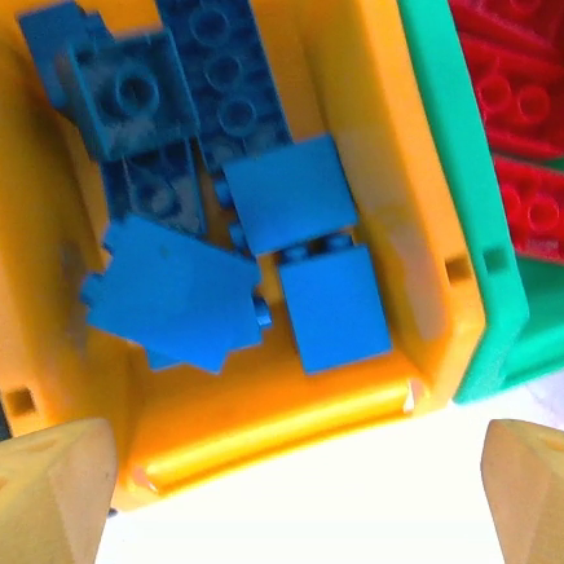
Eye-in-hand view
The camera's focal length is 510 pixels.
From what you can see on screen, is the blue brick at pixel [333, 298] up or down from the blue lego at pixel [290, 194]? Down
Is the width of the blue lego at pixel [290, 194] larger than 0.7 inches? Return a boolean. True
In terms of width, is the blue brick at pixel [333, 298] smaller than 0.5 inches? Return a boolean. False
